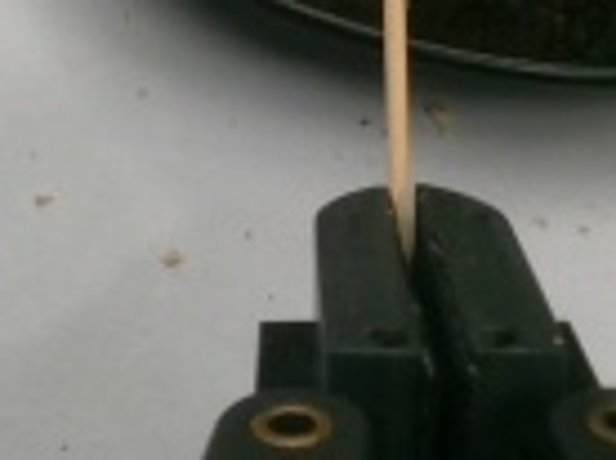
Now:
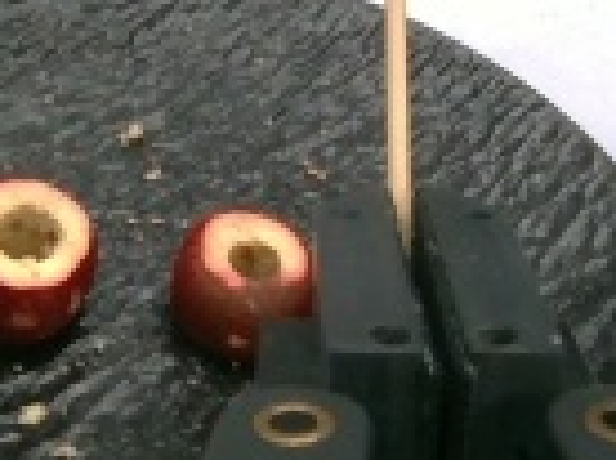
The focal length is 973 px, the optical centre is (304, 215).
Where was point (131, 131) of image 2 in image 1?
out of view
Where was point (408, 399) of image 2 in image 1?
on the gripper
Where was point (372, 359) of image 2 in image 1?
on the gripper
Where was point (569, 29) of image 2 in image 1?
out of view
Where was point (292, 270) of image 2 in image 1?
out of view
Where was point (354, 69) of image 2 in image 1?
out of view
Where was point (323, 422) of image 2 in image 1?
on the gripper
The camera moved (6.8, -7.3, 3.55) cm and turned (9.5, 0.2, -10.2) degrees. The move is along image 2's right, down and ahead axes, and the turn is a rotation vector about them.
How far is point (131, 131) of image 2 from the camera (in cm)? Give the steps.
Same point in image 1: out of view, so can't triangulate
Estimated depth ≈ 22.8 cm
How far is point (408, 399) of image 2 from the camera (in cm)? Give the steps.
Same point in image 1: it moves with the camera, so can't triangulate
Estimated depth ≈ 7.9 cm
